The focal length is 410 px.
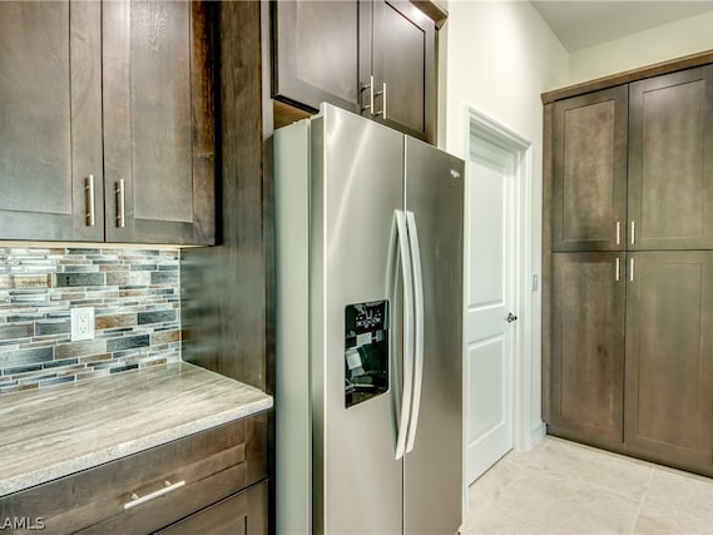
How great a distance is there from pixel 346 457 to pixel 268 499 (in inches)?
11.4

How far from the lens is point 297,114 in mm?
1447

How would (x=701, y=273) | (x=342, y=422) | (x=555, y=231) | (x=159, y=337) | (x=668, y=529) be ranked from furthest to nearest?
(x=555, y=231)
(x=701, y=273)
(x=668, y=529)
(x=159, y=337)
(x=342, y=422)

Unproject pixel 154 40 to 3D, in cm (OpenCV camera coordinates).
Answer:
(-63, -71, 129)

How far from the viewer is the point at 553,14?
288 cm

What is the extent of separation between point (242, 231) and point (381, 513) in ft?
3.41

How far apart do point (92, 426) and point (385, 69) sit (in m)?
1.55

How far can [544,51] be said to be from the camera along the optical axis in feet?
9.79

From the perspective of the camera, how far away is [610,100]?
2709mm

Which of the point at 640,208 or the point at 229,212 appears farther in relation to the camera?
the point at 640,208

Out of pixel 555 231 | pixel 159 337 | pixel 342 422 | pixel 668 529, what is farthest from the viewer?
pixel 555 231

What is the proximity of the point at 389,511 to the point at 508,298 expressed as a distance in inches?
69.0

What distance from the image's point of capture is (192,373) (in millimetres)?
1497

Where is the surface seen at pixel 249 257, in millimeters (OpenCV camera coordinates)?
(-342, -32, 1323)

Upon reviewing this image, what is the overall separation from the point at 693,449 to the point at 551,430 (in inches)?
32.2

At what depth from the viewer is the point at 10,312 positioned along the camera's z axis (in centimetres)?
130

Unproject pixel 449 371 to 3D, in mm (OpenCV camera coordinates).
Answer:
(386, 434, 1719)

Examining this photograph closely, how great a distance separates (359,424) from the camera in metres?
1.29

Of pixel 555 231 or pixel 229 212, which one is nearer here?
pixel 229 212

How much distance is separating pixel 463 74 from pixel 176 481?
209cm

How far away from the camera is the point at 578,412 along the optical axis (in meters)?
2.87

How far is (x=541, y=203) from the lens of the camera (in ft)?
9.70

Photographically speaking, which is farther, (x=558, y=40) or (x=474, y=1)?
(x=558, y=40)
